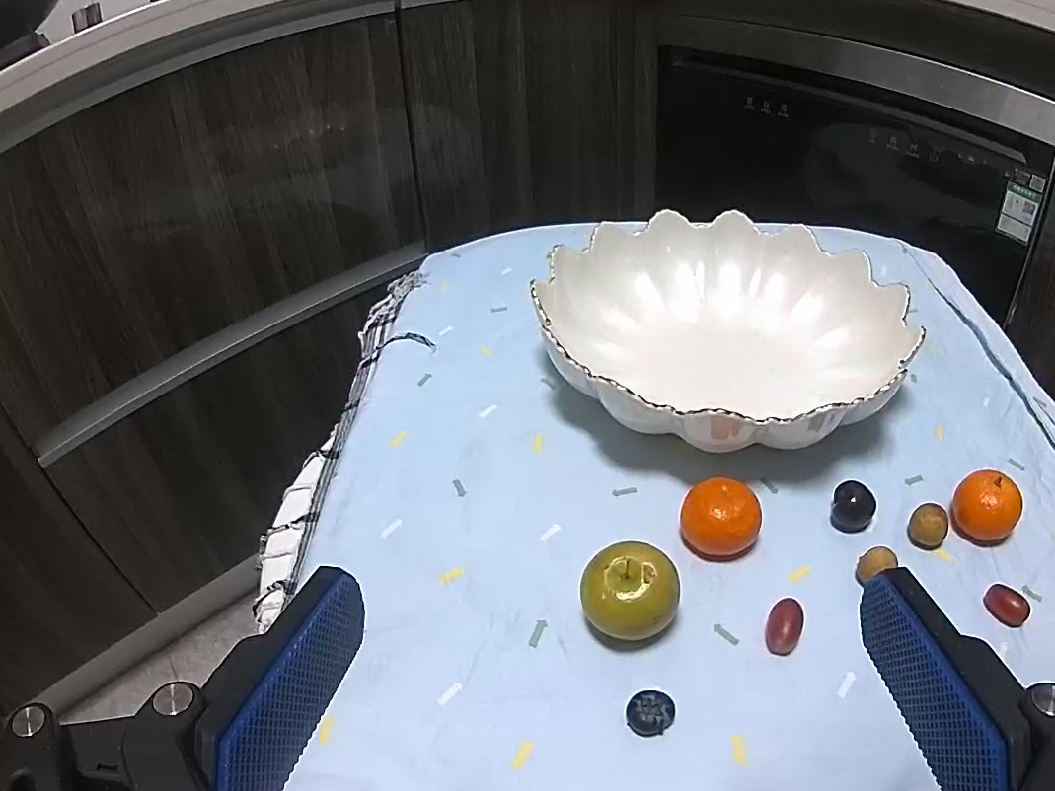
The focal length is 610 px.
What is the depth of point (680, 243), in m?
0.526
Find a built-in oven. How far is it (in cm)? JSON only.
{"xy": [856, 152], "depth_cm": 66.1}
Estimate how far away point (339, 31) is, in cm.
51.6
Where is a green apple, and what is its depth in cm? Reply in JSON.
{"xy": [629, 590], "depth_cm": 26.7}
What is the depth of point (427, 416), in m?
0.413
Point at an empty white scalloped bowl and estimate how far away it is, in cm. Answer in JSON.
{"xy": [722, 330], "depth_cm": 48.9}
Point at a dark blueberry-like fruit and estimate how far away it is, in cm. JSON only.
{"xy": [650, 713], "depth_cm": 24.4}
